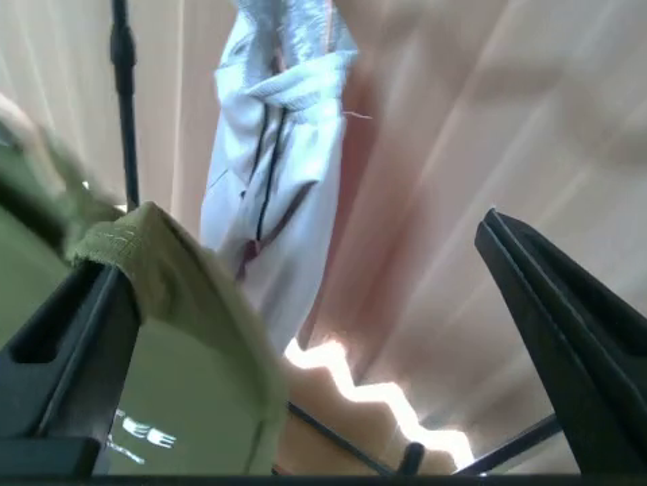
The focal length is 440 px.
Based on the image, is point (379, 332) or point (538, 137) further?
point (379, 332)

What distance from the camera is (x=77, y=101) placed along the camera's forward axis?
96.9 cm

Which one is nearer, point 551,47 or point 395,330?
point 551,47

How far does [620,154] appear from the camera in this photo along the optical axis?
55.4cm

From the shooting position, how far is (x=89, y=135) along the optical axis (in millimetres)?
1034

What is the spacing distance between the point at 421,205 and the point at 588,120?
25.9 cm

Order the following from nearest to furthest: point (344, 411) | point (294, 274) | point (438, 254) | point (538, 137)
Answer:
point (294, 274) < point (538, 137) < point (438, 254) < point (344, 411)

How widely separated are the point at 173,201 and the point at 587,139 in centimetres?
87.2

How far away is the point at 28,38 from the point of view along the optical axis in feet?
2.989

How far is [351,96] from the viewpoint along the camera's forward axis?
2.186 feet

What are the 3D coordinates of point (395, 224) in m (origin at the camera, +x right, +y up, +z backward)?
(0.125, 0.031, -0.779)

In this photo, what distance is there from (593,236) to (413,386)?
1.967 ft

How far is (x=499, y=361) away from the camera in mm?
887

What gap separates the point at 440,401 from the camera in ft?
3.537

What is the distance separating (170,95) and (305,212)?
63.5cm

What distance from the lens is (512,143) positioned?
0.604 meters

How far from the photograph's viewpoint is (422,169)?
688 mm

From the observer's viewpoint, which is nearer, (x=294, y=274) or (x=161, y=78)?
(x=294, y=274)

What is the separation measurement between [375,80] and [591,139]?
28.5cm

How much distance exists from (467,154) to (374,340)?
0.539 meters

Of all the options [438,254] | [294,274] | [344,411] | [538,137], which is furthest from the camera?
[344,411]

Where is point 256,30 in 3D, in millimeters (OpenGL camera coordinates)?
(-67, 212, -432)

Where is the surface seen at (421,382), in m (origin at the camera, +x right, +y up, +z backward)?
(0.233, -0.335, -1.062)
